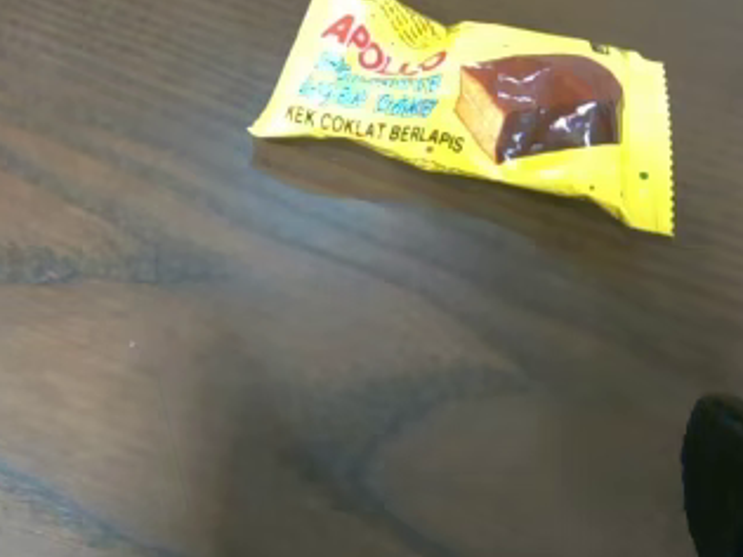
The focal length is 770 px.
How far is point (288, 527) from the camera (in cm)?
16.5
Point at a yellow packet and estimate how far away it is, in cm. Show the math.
Pixel: (515, 107)
Opposite edges: (296, 42), (667, 131)
Apparent size = sqrt((667 - 296)^2 + (131 - 42)^2) = 382 px
True size ≈ 10.2 cm
Distance from the camera = focal length * true size / apparent size = 770 * 10.2 / 382 = 20.6 cm
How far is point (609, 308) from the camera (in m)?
0.200
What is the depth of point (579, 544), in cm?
17.1
